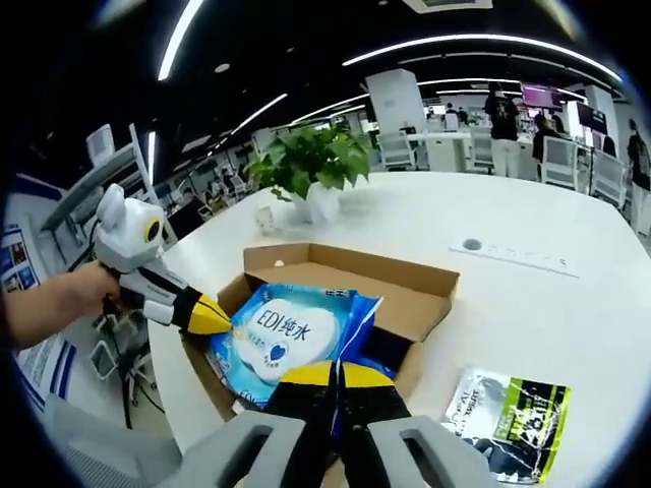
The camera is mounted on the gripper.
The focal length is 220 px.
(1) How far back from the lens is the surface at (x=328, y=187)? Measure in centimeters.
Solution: 54.0 cm.
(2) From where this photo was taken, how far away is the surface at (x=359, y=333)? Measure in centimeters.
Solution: 12.6 cm.
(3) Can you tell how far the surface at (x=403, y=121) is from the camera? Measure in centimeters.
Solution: 420.6 cm.
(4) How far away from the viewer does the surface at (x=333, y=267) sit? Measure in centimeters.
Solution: 40.6 cm.
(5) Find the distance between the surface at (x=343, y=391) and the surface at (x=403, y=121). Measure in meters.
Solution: 5.616 m.
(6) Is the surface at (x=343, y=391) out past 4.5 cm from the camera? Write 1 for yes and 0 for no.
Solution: 1
